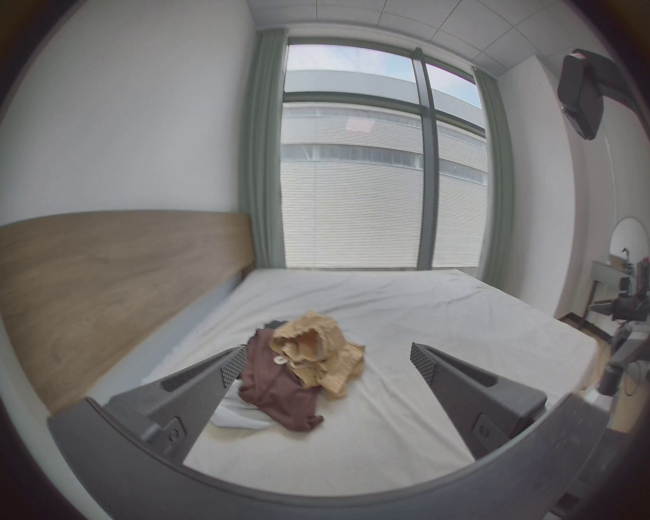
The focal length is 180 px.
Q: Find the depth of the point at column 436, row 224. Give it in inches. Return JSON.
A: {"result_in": 58.2}
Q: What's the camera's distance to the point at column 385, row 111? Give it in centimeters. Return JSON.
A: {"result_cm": 136.2}
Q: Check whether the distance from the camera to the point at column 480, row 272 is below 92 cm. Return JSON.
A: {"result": false}
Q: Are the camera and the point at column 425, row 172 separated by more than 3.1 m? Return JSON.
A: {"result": false}
